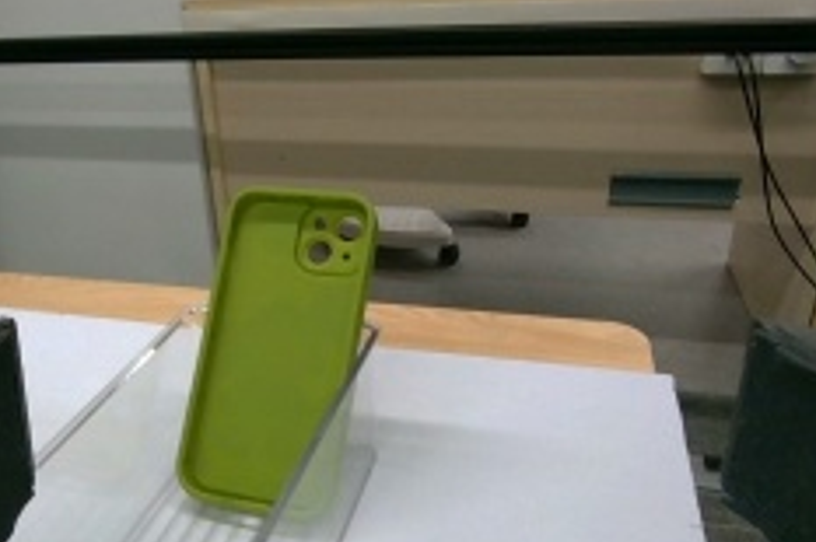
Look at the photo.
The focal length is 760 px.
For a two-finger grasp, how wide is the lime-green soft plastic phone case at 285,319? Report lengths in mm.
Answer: I'd put it at 75 millimeters.
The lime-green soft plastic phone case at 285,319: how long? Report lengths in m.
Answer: I'd say 0.153 meters.
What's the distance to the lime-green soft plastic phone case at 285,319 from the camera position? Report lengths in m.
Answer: 0.365 meters or so.
